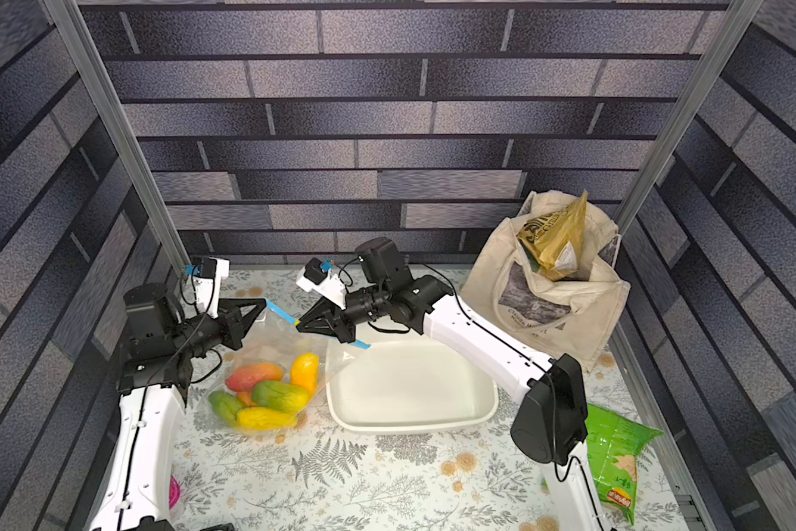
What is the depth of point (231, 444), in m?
0.909
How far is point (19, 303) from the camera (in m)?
0.683
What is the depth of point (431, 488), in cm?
85.4
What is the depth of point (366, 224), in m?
1.171
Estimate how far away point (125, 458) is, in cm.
46.1
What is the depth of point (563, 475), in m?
0.580
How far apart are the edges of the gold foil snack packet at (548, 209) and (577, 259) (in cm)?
14.1
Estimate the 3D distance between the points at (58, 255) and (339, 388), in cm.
60.5
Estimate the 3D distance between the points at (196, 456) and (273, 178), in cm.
65.5
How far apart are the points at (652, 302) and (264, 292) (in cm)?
97.6
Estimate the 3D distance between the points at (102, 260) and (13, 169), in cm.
26.1
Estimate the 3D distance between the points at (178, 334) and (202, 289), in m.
0.078
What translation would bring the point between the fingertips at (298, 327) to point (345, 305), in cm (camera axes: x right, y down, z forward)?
8.8, -4.0, -5.0
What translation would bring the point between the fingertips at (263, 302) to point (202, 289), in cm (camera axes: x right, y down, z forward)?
-7.1, -1.9, -9.2
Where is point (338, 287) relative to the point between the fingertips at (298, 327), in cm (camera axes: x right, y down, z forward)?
7.7, -6.9, -6.3
